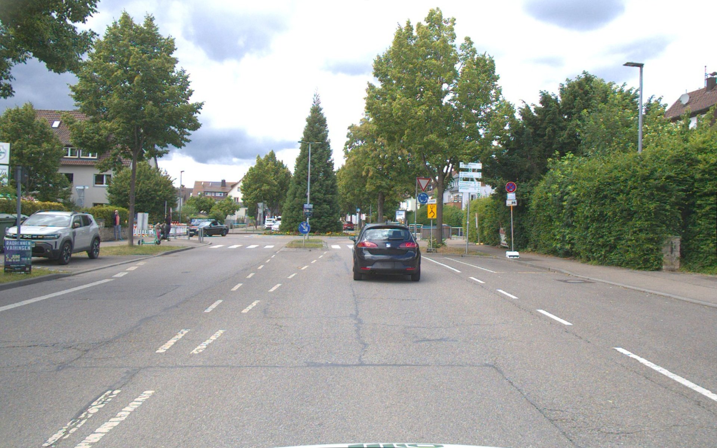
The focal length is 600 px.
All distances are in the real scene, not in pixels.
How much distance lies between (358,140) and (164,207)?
85.4ft

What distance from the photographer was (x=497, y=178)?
29031 mm

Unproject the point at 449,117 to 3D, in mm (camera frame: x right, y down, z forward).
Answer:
(4027, -4636, 28434)

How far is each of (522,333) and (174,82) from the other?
24161 mm

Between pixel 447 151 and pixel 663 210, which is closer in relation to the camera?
pixel 663 210

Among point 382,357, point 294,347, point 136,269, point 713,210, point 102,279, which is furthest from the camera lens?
point 136,269

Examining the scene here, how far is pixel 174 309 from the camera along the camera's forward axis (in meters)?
10.3

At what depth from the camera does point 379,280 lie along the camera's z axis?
612 inches

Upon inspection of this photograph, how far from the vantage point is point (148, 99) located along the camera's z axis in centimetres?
2692

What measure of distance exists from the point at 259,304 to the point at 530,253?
62.6ft

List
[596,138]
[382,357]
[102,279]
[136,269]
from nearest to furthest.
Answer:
[382,357]
[102,279]
[136,269]
[596,138]

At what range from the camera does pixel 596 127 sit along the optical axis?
2203cm

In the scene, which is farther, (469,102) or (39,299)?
(469,102)

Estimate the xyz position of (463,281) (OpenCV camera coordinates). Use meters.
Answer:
(2.60, 1.51, 15.70)

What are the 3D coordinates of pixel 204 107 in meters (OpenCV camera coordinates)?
(-7.53, -5.08, 28.45)

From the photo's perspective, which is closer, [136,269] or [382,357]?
[382,357]

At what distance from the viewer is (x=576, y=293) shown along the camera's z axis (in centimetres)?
1314

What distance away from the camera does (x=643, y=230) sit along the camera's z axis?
18.1 metres

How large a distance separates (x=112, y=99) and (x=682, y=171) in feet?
76.1

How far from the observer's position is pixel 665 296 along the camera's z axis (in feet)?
41.2

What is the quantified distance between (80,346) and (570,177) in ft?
60.5

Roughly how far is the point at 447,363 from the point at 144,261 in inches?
731

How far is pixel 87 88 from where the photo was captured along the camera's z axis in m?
27.1
